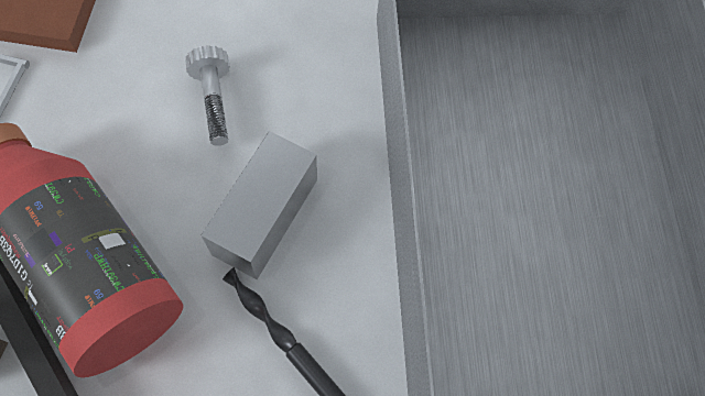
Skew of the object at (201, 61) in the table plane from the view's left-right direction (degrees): 78
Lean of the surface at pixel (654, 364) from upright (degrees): 90
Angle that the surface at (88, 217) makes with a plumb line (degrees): 53
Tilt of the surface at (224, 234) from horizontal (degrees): 0
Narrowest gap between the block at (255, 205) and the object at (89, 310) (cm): 3.0
